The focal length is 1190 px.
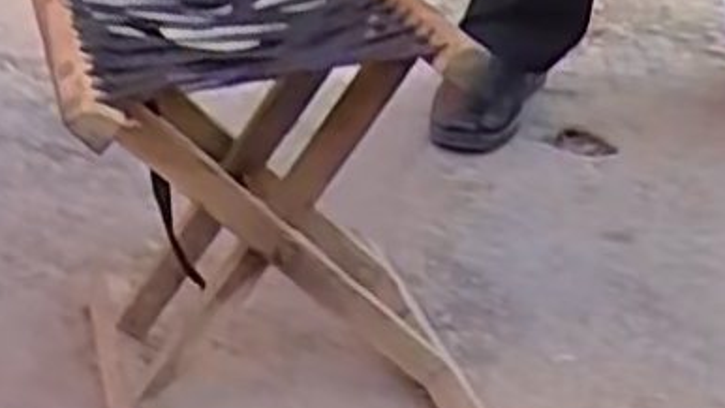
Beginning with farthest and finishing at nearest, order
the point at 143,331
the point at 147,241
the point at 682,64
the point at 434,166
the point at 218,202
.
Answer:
the point at 682,64, the point at 434,166, the point at 147,241, the point at 143,331, the point at 218,202

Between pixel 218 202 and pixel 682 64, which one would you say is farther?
pixel 682 64

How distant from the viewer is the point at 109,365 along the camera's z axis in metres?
0.961

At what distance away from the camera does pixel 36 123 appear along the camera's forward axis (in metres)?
1.428

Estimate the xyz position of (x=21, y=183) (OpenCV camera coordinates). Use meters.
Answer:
(-0.368, -0.022, 1.308)

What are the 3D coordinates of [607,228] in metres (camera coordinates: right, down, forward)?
(0.246, 0.024, 1.185)

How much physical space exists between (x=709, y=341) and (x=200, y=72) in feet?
1.570

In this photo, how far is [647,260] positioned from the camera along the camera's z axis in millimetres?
1149

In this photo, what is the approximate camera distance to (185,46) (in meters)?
0.889

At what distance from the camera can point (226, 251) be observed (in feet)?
2.731

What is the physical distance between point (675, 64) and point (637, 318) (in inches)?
30.38

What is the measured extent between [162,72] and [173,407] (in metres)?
0.242

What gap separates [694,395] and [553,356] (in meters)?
0.117

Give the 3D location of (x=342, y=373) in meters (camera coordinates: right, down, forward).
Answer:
(-0.016, 0.136, 0.957)

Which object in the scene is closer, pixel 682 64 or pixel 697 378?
pixel 697 378

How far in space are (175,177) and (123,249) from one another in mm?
387

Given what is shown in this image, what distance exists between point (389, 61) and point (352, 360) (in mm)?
271

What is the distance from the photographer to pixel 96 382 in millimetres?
945

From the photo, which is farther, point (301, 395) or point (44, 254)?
point (44, 254)

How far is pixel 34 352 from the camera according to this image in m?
1.012

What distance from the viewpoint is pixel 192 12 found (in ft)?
3.047

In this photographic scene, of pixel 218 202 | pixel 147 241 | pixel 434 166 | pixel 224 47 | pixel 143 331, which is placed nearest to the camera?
pixel 218 202

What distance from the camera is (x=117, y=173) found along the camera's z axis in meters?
1.324
